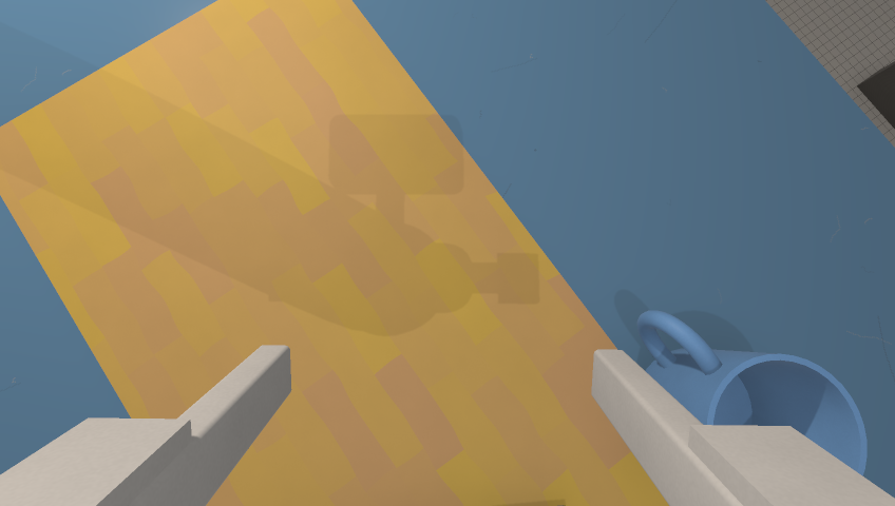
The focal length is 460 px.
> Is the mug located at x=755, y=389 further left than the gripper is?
No
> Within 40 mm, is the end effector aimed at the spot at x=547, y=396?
No
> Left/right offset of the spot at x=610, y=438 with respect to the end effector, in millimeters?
104 mm right or so.
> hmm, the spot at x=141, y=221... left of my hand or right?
The answer is left.
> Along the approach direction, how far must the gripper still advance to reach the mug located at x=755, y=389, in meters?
0.124 m from the fingertips.
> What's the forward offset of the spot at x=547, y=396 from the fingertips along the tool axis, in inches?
Close to 5.2 in.
